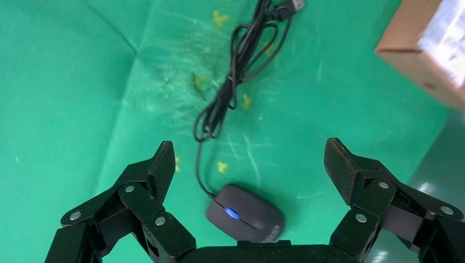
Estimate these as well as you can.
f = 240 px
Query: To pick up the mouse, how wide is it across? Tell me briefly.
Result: About 0.064 meters, judging by the image.
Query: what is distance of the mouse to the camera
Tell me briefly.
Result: About 0.291 meters from the camera.
